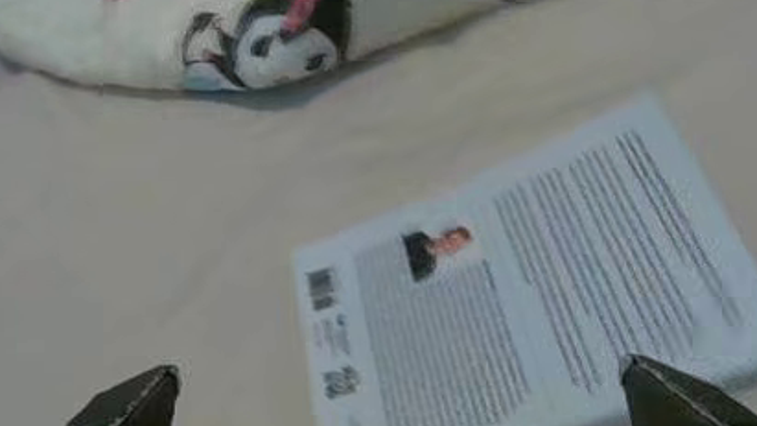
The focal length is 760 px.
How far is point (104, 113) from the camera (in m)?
0.69
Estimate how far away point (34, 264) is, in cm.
57.5
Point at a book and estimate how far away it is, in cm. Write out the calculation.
Position in the image: (533, 305)
Edge pixels: (309, 369), (734, 229)
Size in pixels = √((734 - 309)² + (369 - 229)²) = 447 px
Real size ≈ 20.1 cm
Depth = focal length × real size / size in pixels = 760 × 20.1 / 447 = 34.2 cm
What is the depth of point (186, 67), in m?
0.61
